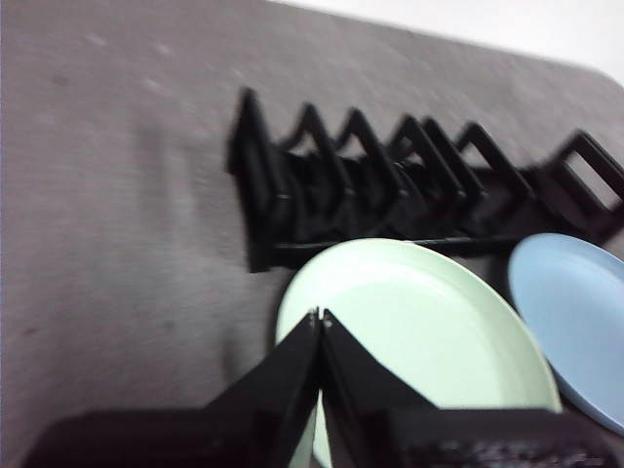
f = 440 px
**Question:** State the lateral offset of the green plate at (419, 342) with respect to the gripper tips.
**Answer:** right by 7.6 cm

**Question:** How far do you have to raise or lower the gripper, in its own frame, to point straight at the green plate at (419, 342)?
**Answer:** down by 12.2 cm

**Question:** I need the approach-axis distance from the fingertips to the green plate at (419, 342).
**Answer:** around 17.1 cm

